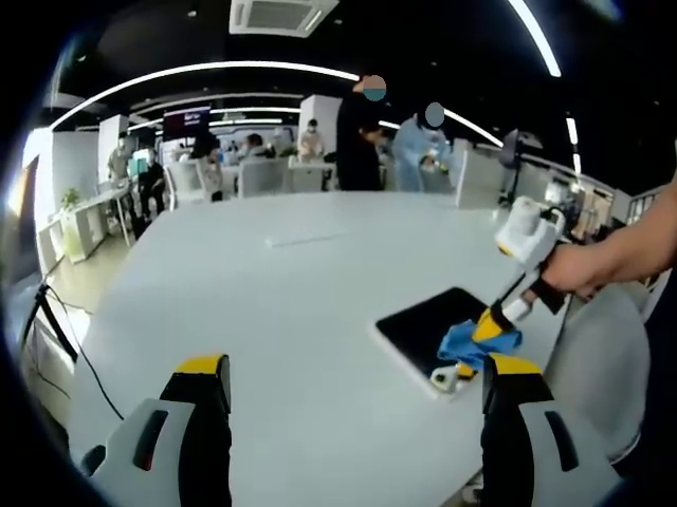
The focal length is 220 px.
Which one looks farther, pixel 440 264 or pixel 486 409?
pixel 440 264

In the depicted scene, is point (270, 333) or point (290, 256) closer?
point (270, 333)

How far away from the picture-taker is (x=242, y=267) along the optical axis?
44.4 centimetres

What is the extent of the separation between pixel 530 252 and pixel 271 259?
485 millimetres

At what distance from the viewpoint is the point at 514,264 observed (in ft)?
1.916

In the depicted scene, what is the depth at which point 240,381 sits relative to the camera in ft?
0.709

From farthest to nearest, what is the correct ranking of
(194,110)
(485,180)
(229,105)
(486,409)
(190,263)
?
(229,105) > (194,110) > (485,180) > (190,263) > (486,409)

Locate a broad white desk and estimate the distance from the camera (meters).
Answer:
(286, 306), 0.352 meters

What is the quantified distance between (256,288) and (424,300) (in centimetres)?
30.9

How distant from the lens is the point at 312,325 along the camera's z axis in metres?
0.321

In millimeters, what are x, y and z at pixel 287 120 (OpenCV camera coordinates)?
(-1654, -3649, 5013)

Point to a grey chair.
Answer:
(596, 358)

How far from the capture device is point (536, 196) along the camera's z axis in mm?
3779

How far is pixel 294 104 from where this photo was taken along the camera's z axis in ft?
15.215

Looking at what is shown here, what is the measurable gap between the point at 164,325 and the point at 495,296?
646 millimetres

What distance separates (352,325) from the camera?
1.075ft

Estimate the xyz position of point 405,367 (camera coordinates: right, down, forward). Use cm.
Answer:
(7.3, 14.2, 26.1)

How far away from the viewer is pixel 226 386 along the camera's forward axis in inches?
3.41

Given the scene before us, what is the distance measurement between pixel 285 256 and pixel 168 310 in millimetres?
291
